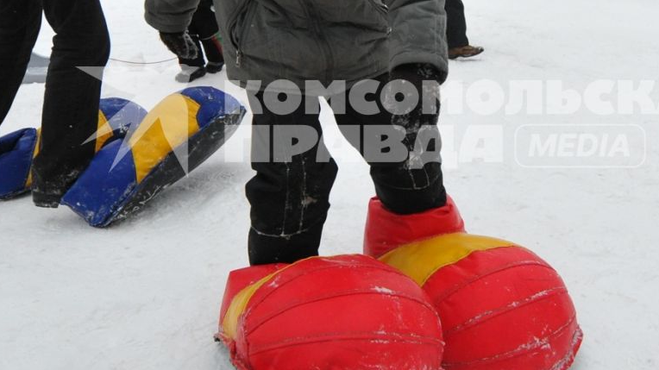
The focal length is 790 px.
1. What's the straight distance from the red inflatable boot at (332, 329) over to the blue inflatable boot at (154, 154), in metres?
1.066
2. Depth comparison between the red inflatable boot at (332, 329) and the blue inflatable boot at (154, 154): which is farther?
blue inflatable boot
